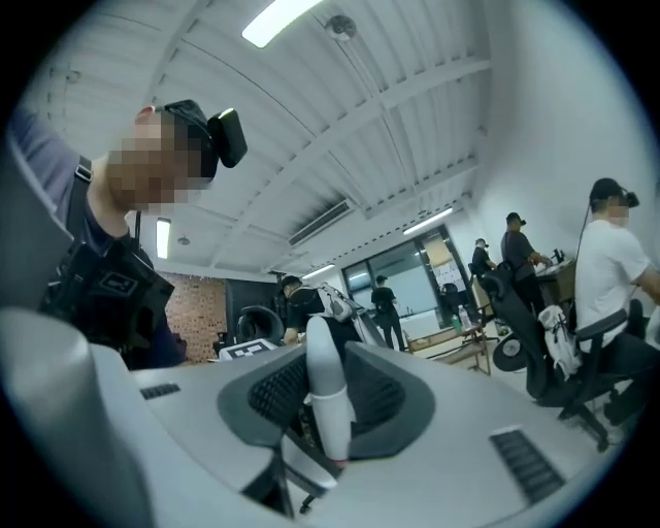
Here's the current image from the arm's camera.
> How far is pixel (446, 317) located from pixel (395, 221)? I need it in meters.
2.70 metres
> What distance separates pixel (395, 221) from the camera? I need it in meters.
3.60 metres
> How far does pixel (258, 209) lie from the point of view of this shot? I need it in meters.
2.07 metres
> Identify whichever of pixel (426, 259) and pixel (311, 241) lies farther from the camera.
pixel (426, 259)
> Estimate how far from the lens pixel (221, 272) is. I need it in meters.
3.52 metres
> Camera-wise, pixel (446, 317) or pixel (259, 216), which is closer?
pixel (259, 216)
